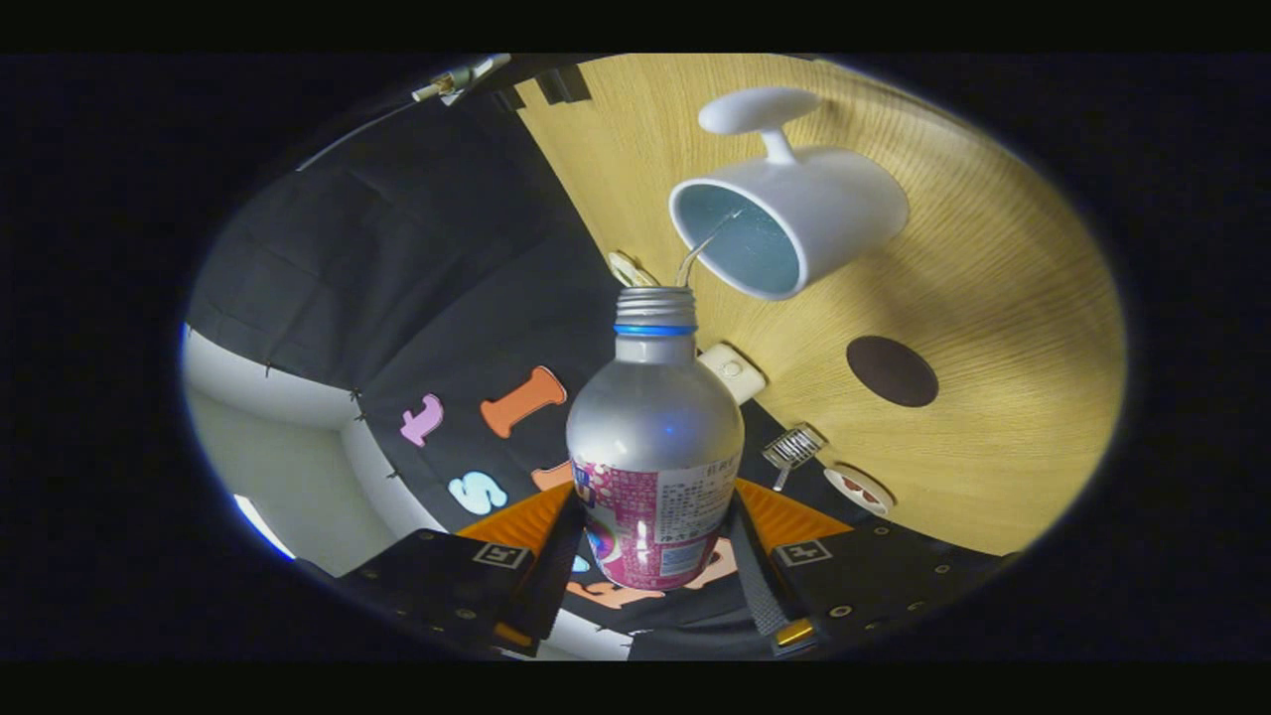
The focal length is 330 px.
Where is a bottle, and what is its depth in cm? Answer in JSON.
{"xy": [655, 433], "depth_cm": 9.7}
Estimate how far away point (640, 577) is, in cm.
11.4
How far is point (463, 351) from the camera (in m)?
0.725
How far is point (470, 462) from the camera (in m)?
0.722
